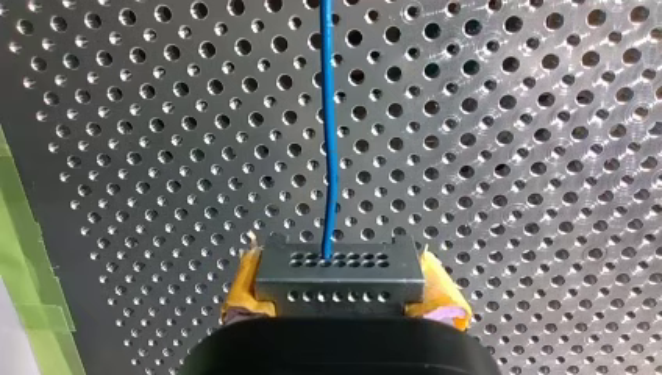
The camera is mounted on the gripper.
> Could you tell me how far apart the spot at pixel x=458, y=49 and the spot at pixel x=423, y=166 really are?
Straight line: 6.8 cm.
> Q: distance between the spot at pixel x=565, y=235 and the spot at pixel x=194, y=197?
Estimated: 23.5 cm.
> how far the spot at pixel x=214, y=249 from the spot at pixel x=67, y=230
10.1 cm
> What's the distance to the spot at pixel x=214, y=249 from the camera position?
Depth: 31.8 cm.
